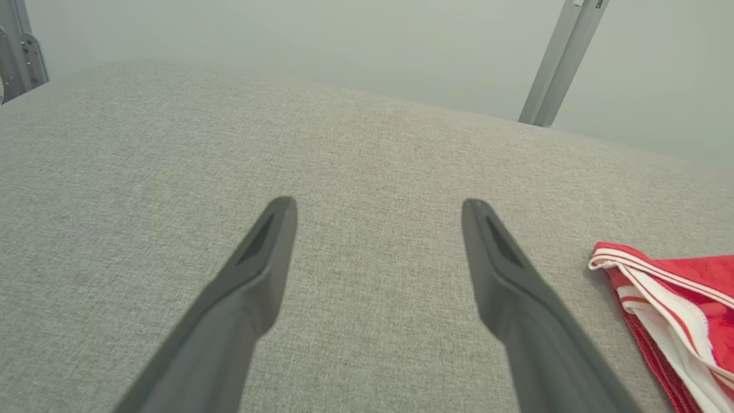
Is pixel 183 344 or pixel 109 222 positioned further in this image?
pixel 109 222

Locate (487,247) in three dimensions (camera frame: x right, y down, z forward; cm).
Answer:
(2.7, 0.9, 9.1)

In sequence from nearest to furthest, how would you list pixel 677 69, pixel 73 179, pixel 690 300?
pixel 690 300, pixel 73 179, pixel 677 69

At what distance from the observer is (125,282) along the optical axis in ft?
0.71

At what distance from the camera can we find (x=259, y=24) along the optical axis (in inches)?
28.61

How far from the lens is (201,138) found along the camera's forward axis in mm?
326

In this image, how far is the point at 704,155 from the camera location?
0.80 metres

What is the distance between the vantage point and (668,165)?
43.4cm

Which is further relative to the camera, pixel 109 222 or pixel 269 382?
pixel 109 222

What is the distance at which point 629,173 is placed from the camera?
0.40 metres

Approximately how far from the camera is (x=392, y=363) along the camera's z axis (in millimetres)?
205

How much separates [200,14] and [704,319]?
80.9 cm

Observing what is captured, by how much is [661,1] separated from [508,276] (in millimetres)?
815

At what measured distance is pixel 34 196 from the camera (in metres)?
0.25

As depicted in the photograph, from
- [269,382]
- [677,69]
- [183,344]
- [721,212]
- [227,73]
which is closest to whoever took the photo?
[183,344]

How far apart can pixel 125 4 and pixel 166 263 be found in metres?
0.72

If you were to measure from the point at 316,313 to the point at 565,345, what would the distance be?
163 mm

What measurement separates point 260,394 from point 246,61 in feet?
2.32

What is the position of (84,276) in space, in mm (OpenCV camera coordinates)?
(-149, 37, 215)

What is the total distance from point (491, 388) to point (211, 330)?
0.17m

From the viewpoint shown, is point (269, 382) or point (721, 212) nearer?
point (269, 382)

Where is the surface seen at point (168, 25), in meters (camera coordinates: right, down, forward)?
(-0.369, -0.336, 0.740)

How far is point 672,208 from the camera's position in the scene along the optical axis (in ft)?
1.15
